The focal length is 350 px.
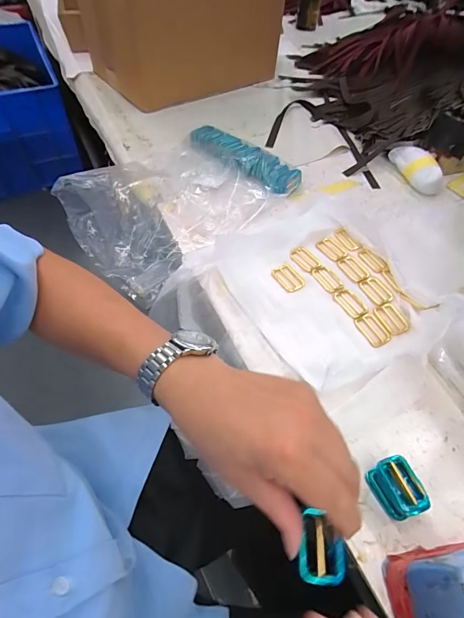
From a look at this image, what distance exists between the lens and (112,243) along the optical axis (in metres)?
0.524

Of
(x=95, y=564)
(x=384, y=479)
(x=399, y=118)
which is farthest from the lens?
(x=399, y=118)

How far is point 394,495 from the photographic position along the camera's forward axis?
31.0cm

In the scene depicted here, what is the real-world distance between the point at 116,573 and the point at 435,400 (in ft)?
1.148

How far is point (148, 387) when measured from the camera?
285 millimetres

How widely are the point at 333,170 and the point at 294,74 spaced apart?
41.1 cm

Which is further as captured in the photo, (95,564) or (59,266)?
(59,266)

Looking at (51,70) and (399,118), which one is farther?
(51,70)

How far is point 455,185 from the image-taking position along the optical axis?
0.633 metres

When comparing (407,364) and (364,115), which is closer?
(407,364)

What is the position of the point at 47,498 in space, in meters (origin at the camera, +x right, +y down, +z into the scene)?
(-0.127, 0.130, 0.240)

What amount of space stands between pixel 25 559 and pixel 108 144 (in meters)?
0.707

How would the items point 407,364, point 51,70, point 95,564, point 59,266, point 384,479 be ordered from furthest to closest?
1. point 51,70
2. point 407,364
3. point 59,266
4. point 384,479
5. point 95,564

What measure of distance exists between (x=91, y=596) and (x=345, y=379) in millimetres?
285

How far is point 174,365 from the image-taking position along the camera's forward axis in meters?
0.284

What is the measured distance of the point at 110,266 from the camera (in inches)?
20.18

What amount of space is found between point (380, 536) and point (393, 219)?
46.3 cm

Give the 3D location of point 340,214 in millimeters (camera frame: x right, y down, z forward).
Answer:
(168, -146, 542)

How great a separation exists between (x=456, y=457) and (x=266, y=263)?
312mm

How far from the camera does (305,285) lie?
1.562 feet

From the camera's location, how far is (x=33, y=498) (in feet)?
0.750

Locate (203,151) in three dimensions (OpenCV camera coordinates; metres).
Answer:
(-0.049, -0.276, 0.613)

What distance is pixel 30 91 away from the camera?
150.3cm
